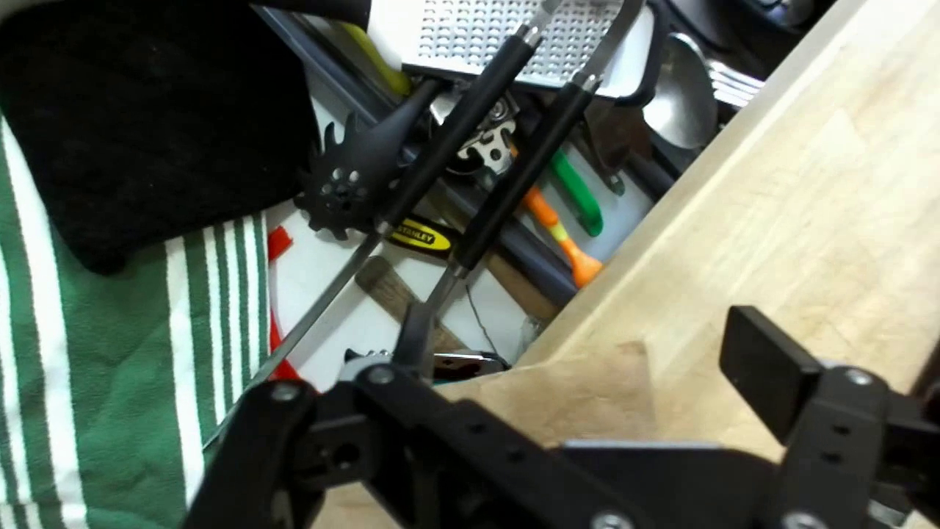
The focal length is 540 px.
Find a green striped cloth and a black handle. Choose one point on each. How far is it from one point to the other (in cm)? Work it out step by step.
Green striped cloth: pixel (135, 346), depth ≈ 33.5 cm
Black handle: pixel (566, 111), depth ≈ 31.2 cm
Difference across the image ≈ 29.8 cm
Depth difference = 33.5 - 31.2 = 2.3 cm
Straight-line distance = sqrt(difference across the image^2 + depth difference^2) = sqrt(29.8^2 + 2.3^2) = 29.9 cm
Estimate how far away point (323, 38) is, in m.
0.344
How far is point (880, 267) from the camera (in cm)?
25.0
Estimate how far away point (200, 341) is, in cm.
35.1
